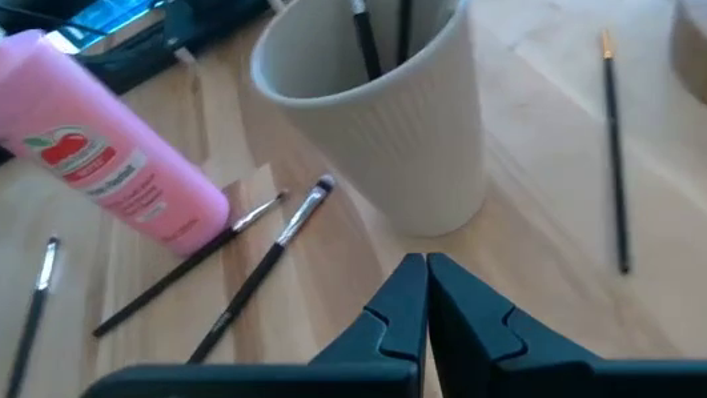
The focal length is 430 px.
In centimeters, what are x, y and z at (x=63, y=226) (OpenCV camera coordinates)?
(-23.1, 2.2, 36.4)

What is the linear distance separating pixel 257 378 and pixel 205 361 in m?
0.220

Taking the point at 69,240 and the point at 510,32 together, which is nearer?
the point at 510,32

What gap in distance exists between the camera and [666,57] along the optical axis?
0.217m

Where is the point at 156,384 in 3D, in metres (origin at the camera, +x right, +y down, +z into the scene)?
(-0.015, 0.015, 0.035)

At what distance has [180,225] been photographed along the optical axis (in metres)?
0.260

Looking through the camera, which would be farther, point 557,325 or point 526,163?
point 526,163

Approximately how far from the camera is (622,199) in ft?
0.604

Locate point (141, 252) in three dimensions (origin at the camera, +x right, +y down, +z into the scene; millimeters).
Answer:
(-142, 36, 305)

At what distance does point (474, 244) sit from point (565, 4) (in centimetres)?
18.6

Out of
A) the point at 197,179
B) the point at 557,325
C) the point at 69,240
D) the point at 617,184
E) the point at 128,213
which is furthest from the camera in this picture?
the point at 69,240

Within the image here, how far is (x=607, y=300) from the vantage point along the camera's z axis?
165 millimetres

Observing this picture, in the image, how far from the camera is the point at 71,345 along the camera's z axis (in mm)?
280

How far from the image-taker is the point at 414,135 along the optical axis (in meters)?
0.148

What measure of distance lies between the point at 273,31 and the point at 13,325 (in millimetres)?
289

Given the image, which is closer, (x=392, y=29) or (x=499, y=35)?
(x=392, y=29)

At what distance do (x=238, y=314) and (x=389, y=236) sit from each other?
0.303 ft

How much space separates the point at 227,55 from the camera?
425 mm

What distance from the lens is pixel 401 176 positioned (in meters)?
0.168

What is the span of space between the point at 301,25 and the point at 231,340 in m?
0.160

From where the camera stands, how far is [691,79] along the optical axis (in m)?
0.196

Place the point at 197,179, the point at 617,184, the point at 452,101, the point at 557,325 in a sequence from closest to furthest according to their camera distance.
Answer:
the point at 452,101 → the point at 557,325 → the point at 617,184 → the point at 197,179

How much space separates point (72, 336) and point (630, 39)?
384 mm
